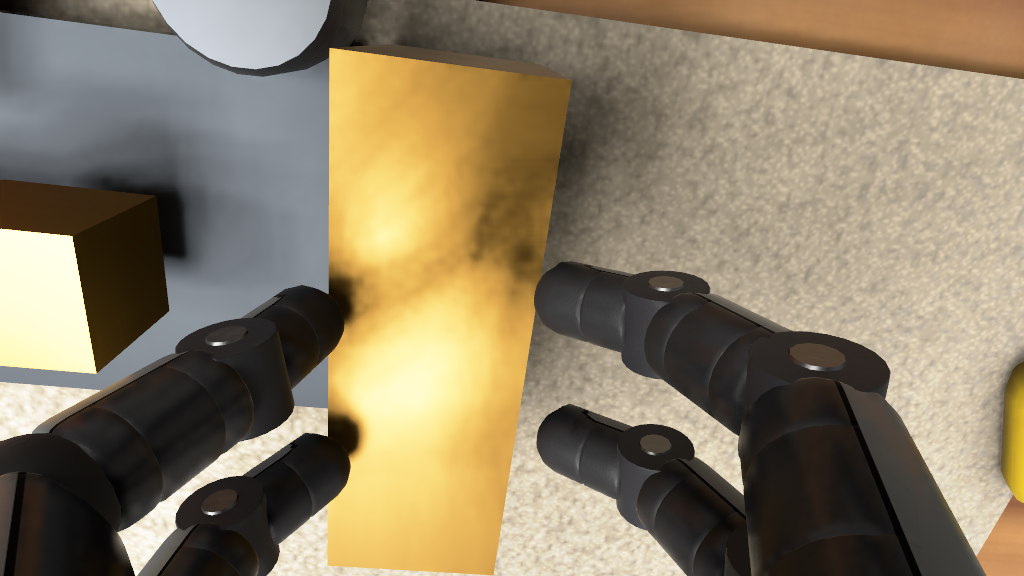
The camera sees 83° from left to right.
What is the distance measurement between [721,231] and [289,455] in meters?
0.154

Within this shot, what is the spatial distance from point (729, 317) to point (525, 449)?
0.158 metres

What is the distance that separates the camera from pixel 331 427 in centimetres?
13.9

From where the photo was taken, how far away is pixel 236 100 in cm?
16.8

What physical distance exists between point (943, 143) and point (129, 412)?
236 millimetres

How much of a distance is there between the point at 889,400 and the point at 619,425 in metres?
0.164

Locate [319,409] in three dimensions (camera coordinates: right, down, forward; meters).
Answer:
(-0.075, 0.047, 0.225)

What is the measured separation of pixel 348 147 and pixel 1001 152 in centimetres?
21.4

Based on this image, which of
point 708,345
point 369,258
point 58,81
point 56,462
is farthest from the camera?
point 58,81

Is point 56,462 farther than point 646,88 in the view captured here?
No

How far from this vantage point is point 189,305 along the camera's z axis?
0.632 ft

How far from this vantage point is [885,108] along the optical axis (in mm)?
188

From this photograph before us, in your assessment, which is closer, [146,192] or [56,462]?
[56,462]

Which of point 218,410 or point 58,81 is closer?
point 218,410

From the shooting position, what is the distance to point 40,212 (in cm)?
14.1

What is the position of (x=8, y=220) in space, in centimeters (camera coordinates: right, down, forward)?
(-11.6, -1.6, 13.4)

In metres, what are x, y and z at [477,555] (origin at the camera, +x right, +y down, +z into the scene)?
(-0.009, 0.072, 0.157)

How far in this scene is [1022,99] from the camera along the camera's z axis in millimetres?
189

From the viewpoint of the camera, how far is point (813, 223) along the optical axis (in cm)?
20.3

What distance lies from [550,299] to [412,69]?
0.052 meters

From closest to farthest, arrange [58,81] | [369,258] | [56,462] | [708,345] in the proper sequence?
[56,462], [708,345], [369,258], [58,81]

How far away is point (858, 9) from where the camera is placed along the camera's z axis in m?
0.182

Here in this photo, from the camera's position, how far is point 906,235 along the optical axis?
206 millimetres
